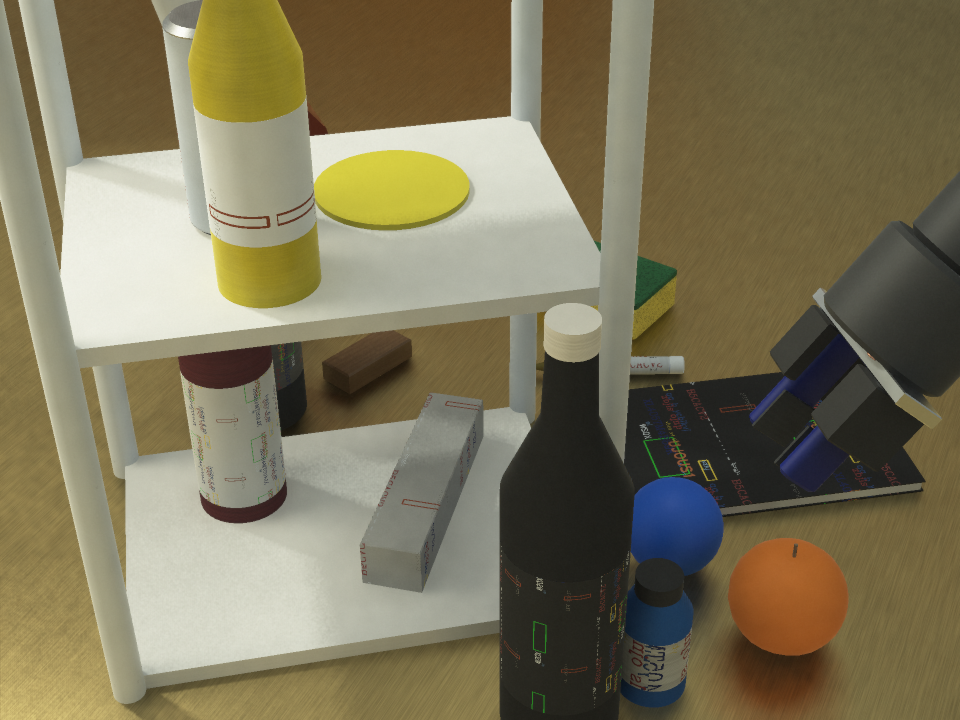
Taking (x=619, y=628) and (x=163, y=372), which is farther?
(x=163, y=372)

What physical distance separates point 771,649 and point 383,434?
0.356m

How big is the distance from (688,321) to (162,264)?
0.570 m

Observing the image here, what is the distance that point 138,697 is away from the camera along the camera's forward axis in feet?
3.026

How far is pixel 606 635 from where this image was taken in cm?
83.2

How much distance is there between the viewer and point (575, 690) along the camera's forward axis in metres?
0.848

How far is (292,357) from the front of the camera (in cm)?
112.8

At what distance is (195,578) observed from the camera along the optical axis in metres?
0.997

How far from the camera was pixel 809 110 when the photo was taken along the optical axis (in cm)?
162.7

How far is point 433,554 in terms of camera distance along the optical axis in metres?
1.002

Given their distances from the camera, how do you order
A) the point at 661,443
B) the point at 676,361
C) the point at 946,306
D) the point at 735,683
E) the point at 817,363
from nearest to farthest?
1. the point at 946,306
2. the point at 817,363
3. the point at 735,683
4. the point at 661,443
5. the point at 676,361

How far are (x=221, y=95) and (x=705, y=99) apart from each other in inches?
39.85

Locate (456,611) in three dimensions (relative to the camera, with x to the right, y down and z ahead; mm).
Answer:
(-16, 170, 969)

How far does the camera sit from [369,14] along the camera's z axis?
1871mm

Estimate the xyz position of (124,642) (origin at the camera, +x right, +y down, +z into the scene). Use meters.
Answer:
(-0.222, 0.176, 0.892)

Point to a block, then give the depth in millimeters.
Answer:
(366,360), 1197 millimeters

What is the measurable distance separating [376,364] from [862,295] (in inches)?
26.57

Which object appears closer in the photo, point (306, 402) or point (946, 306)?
point (946, 306)
